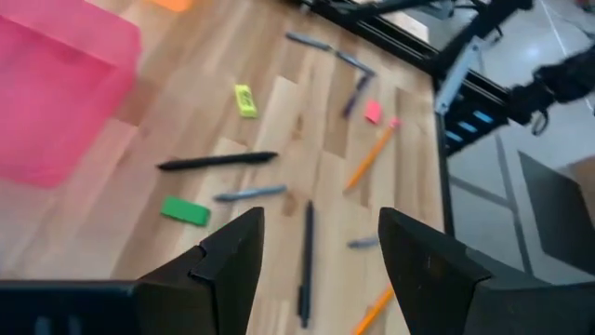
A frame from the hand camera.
Which way should I jog the tool to line it up with the orange pencil at column 375, row 311, left or right?
right
How far should I advance the hand so its fingertips are level with the grey crayon at column 253, row 192?
232 mm
you need to point at the black pen at column 304, row 292 - up or down in your camera picture?
down
How far must the jaws travel forward to reach the level of the orange pencil at column 375, row 311?
182 mm
Which side would I find the grey crayon at column 253, row 192 on relative to my fingers, left or right?
left
Based on the hand-eye camera, up or down to aim at the orange pencil at column 375, row 311?
down
